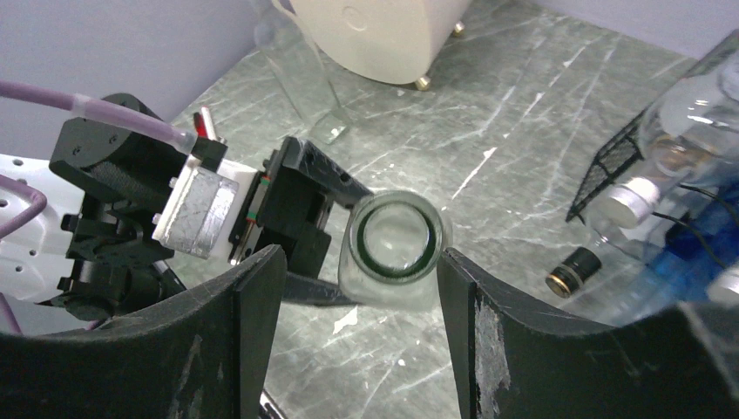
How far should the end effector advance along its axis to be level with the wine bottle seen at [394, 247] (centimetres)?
about 3.5 cm
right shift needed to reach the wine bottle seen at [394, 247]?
yep
